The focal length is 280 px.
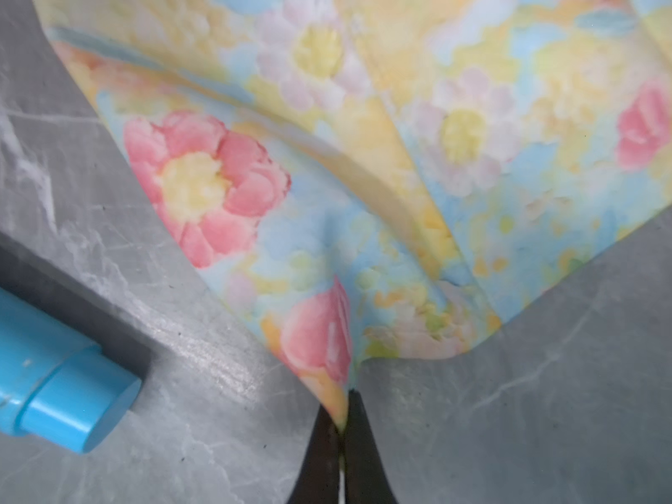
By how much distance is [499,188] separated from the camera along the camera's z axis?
121mm

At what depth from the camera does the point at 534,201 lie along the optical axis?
123 millimetres

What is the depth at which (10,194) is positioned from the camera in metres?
0.12

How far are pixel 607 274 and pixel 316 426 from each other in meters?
0.15

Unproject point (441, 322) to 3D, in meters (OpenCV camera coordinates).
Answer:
(0.046, 0.028, 0.122)

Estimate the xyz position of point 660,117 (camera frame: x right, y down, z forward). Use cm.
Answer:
(14.1, -5.5, 11.8)

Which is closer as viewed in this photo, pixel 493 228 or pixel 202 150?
pixel 202 150

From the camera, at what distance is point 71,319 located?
12.0cm

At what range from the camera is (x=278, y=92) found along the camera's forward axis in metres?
0.12

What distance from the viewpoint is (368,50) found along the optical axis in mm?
117

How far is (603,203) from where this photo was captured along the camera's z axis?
12.5 centimetres

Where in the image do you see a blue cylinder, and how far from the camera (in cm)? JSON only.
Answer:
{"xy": [23, 361], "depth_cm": 9.4}

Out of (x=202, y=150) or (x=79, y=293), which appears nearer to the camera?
(x=202, y=150)

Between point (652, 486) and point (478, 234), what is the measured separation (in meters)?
0.14

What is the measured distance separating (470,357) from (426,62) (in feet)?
0.40

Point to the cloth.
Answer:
[341, 174]

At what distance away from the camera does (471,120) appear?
0.12 m

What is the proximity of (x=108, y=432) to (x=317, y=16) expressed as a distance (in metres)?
0.17

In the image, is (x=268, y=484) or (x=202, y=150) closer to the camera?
(x=202, y=150)
